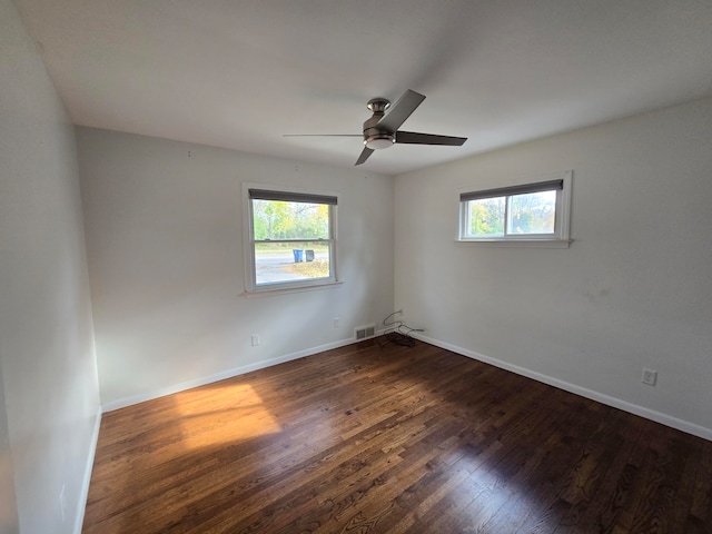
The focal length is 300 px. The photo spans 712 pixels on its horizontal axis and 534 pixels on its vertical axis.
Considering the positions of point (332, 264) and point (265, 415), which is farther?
point (332, 264)

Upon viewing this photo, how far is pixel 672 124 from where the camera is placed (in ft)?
6.97

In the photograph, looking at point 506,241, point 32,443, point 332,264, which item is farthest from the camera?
point 332,264

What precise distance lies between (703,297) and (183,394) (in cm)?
423

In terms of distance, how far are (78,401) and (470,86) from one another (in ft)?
9.89

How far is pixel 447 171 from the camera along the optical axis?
364cm

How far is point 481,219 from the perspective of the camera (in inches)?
136

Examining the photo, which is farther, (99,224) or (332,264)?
(332,264)

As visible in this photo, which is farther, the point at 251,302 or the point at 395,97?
the point at 251,302

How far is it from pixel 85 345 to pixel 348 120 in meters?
2.52

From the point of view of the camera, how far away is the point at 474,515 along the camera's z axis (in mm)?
1554

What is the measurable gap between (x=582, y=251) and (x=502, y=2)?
7.22ft

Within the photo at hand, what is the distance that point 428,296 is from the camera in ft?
13.2

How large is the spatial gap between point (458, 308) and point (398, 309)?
1.05m

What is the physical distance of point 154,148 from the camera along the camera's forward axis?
261 centimetres

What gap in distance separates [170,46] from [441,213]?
3069 mm

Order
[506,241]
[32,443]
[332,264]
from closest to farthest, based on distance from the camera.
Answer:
[32,443]
[506,241]
[332,264]

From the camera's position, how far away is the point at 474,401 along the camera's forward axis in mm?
2619

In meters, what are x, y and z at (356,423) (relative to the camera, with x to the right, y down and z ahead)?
(0.00, 1.22, 2.33)

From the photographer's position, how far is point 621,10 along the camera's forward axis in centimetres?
124

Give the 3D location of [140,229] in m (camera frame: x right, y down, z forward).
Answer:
(-1.86, -0.32, 2.57)

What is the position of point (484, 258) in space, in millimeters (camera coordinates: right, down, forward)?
(1446, -94, 3344)

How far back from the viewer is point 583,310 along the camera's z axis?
8.66ft
